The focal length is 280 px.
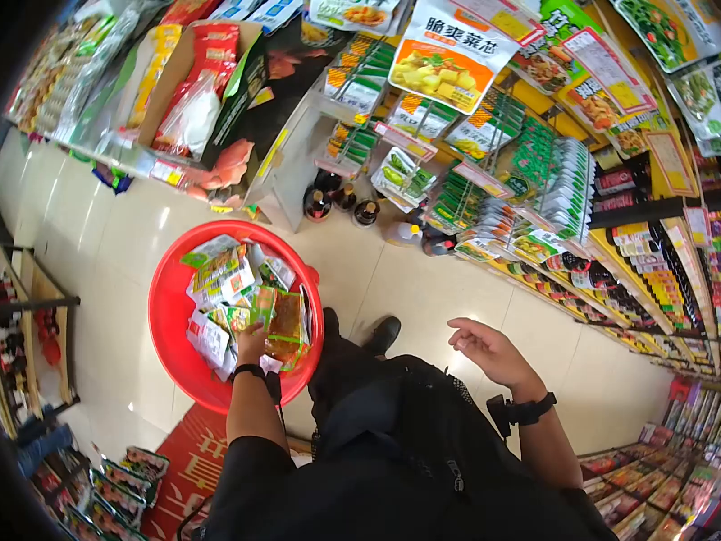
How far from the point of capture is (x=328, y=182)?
117.7 centimetres

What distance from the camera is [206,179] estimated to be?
433mm

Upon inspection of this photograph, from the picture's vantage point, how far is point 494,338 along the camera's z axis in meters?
0.369

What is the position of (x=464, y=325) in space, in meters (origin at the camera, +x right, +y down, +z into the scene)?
(0.160, 0.085, 0.402)

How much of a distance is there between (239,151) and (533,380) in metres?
0.622

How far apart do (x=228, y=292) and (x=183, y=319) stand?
0.204 metres

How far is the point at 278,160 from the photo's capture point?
0.469 m

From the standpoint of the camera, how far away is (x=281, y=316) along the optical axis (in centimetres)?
76.6

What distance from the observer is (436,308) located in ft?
4.466

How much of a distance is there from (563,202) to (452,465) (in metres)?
0.532

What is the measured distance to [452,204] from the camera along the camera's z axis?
65.6 centimetres

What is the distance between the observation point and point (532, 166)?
0.446 m

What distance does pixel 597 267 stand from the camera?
789mm

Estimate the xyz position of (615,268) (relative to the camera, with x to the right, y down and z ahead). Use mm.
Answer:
(790, -8, 594)

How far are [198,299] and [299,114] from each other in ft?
1.927

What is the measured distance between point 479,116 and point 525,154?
0.393ft

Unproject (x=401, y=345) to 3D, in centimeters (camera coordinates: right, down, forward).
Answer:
(19.0, 35.7, 127.8)
